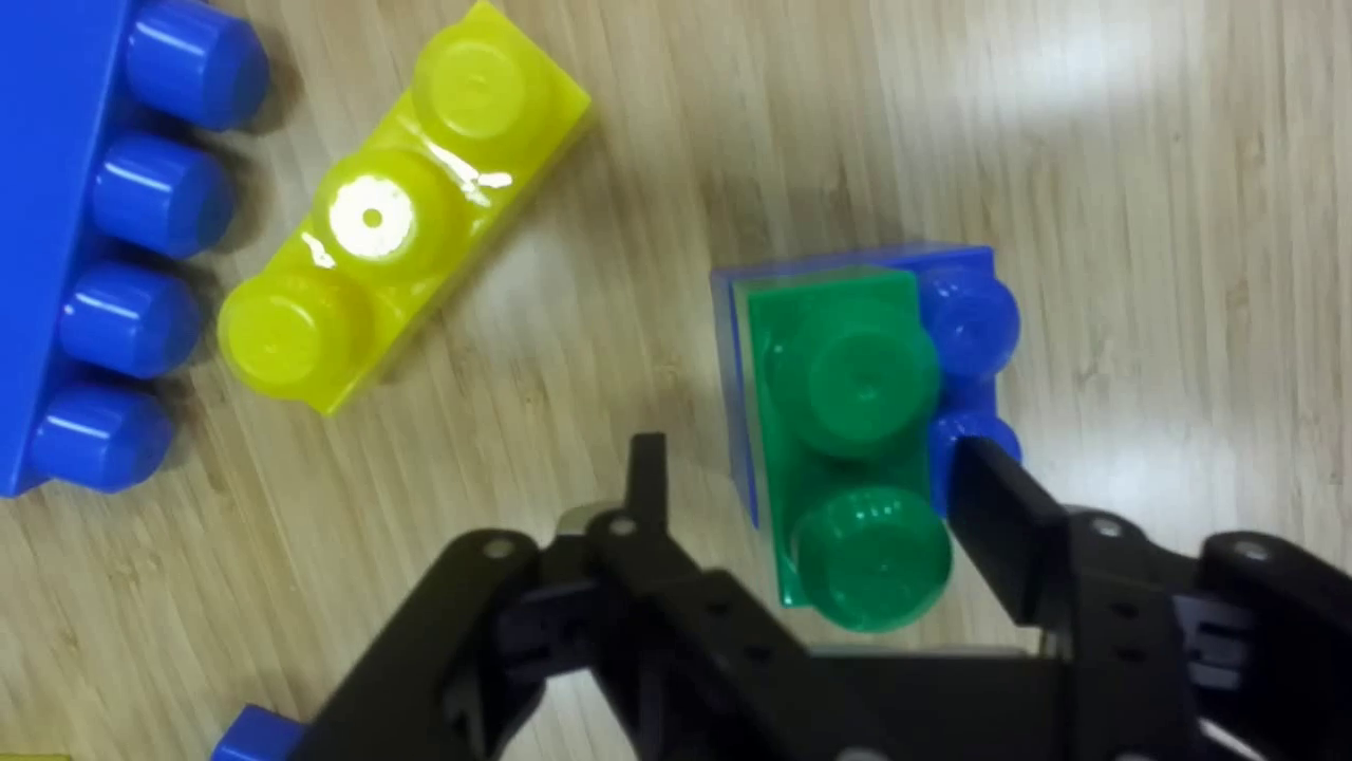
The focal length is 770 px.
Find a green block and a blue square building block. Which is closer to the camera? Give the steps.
Green block: at (838, 347), depth ≈ 12.4 cm
Blue square building block: at (969, 310), depth ≈ 15.9 cm
Comparison: 12.4 < 15.9
Closer to the camera: green block
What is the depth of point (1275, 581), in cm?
10.7
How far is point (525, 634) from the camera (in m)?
0.112
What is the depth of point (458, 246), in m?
0.171
